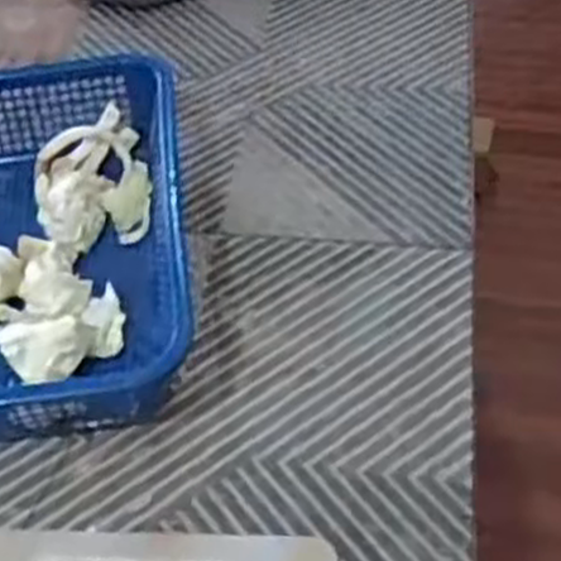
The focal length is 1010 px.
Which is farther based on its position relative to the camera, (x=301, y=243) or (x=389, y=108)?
(x=389, y=108)

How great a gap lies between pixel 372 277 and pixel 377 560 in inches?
8.83

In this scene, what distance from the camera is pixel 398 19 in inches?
39.45

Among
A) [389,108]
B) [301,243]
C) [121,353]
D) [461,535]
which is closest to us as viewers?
[461,535]

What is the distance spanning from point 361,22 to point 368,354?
410mm

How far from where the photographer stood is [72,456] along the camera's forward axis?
0.69 meters

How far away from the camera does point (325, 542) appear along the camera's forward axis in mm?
638

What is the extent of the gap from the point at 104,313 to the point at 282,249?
156mm

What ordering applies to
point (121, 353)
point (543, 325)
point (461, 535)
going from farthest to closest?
1. point (543, 325)
2. point (121, 353)
3. point (461, 535)

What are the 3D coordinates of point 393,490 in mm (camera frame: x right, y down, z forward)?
(71, 132, 664)

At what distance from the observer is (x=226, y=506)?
0.66m

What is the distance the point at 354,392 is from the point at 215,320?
118mm

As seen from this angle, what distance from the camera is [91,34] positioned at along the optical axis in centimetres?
99.7

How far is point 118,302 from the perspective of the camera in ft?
2.41

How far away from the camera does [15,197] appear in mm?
840

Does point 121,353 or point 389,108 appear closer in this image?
point 121,353

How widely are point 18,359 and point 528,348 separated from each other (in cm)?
132.5

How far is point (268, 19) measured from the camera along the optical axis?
1.00 metres

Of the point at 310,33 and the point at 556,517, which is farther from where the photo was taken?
the point at 556,517

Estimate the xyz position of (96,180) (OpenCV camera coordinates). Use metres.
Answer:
(-0.151, -0.083, 0.819)

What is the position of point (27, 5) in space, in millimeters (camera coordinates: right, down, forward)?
(-266, -288, 1020)

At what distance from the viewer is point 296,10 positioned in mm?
1017

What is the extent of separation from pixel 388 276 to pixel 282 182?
128 millimetres
